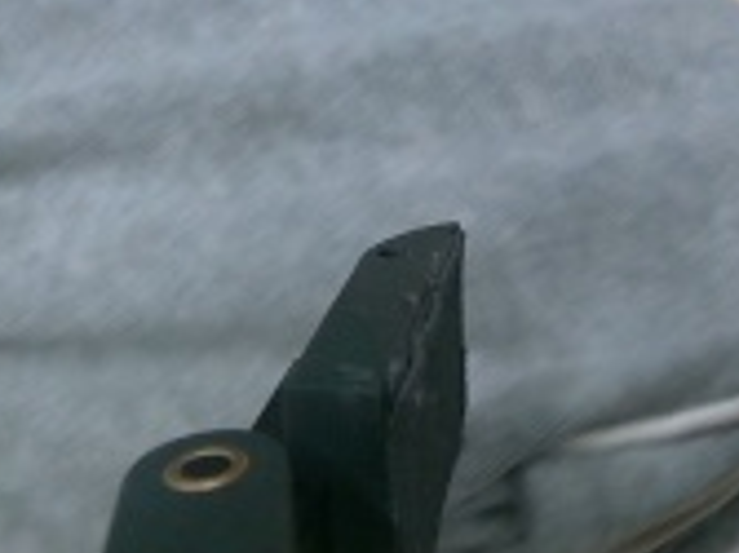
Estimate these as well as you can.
Kindly provide the distance between the spot at pixel (533, 263) and the grey garment at (90, 81). In cm, please. Leave out the unit.
=> 7.6
At what distance from the camera does the grey garment at (90, 81) appear, in cm? Leave out the unit.
=> 15.0
Check: the spot at pixel (205, 214) nearer than 20cm to camera?
=> yes
How far away from the viewer does the spot at pixel (103, 449) sit, in cm? Leave out the unit.
=> 11.1
Check whether the distance from the camera to the spot at pixel (595, 373) is below 19cm.
=> yes
Say which is more distant from the camera: the spot at pixel (347, 435) or the spot at pixel (533, 263).
=> spot at pixel (533, 263)
I want to know how far the spot at pixel (280, 285) is from the camera. In cm, please. Leave out the unit.
=> 11.7
